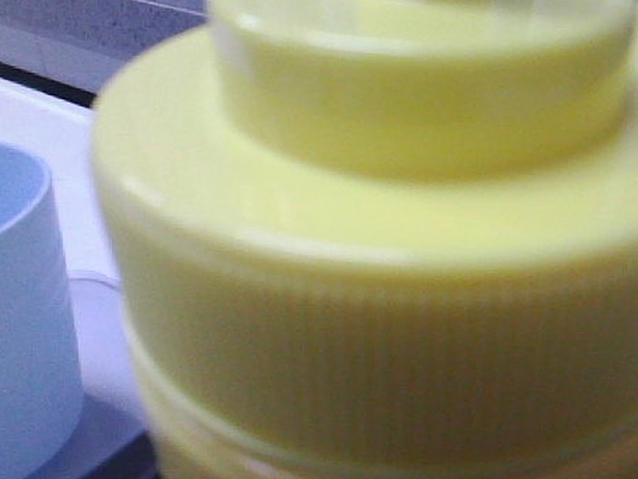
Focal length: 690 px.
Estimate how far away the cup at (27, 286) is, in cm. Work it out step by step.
True span ≈ 9.2 cm
Endpoints: (27, 153), (27, 475)
Apparent span = 475 - 153 = 322 px
Distance = focal length × true span / apparent span = 690 × 9.2 / 322 = 19.7 cm
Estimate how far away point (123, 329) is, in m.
0.261
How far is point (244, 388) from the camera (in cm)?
5.5
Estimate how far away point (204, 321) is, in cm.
5.4
